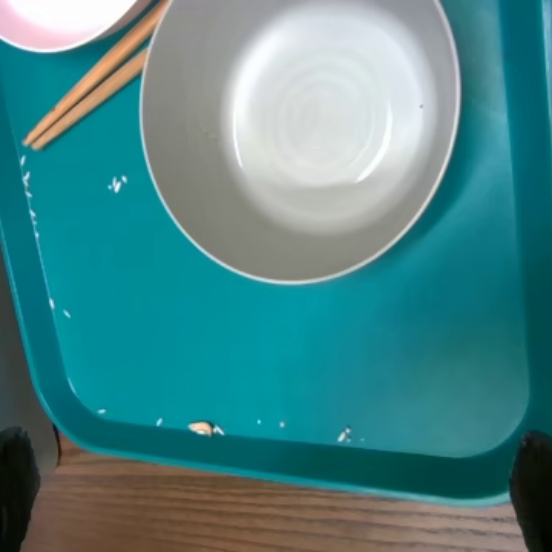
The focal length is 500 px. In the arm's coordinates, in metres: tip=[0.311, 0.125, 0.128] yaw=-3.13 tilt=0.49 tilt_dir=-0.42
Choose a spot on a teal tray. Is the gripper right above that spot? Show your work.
Teal tray: at (414, 351)
Spot straight below the gripper: (408, 292)
Offset right in the picture ≈ 0.005 m
Offset up in the picture ≈ -0.026 m
Picture right, in the arm's axes = (cos(yaw), sin(yaw)) = (cos(-3.13), sin(-3.13)) = (-1.000, -0.012)
Picture up, in the arm's axes = (-sin(yaw), cos(yaw)) = (0.012, -1.000)
Move = offset right × picture right + offset up × picture up = 0.005 × (-1.000, -0.012) + (-0.026) × (0.012, -1.000) = (-0.005, 0.026) m
Target = tip + move = (0.311, 0.125) + (-0.005, 0.026) = (0.306, 0.151) m
Distance to move = √((-0.005)² + 0.026²) = 0.026 m
Lined up (within 0.02 m)? 0.026 ≥ 0.02, so no
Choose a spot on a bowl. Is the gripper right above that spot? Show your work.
Bowl: at (301, 92)
Spot straight below the gripper: (408, 292)
Offset right in the picture ≈ -0.050 m
Offset up in the picture ≈ 0.083 m
Picture right, in the arm's axes = (cos(yaw), sin(yaw)) = (cos(-3.13), sin(-3.13)) = (-1.000, -0.012)
Picture up, in the arm's axes = (-sin(yaw), cos(yaw)) = (0.012, -1.000)
Move = offset right × picture right + offset up × picture up = -0.050 × (-1.000, -0.012) + 0.083 × (0.012, -1.000) = (0.051, -0.082) m
Target = tip + move = (0.311, 0.125) + (0.051, -0.082) = (0.362, 0.043) m
Distance to move = √(0.051² + (-0.082)²) = 0.097 m
Lined up (within 0.02 m)? 0.097 ≥ 0.02, so no
